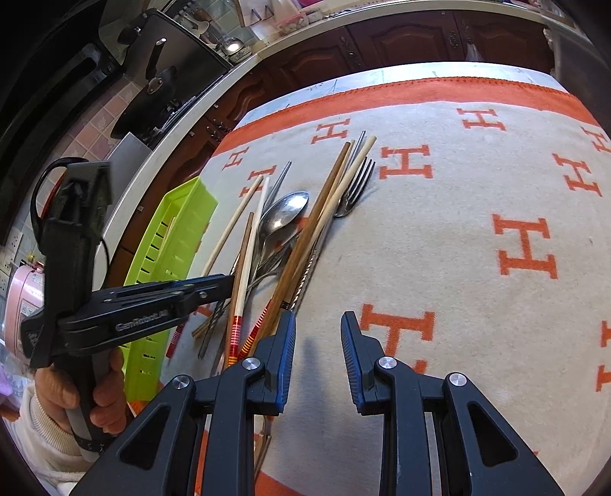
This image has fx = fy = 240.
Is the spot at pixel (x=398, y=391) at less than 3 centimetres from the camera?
no
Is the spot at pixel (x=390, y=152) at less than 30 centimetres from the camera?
yes
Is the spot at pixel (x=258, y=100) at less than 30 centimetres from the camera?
no
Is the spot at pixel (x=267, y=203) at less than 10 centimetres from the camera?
no
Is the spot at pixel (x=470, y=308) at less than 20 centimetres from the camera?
yes
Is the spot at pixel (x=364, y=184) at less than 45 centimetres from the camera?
yes
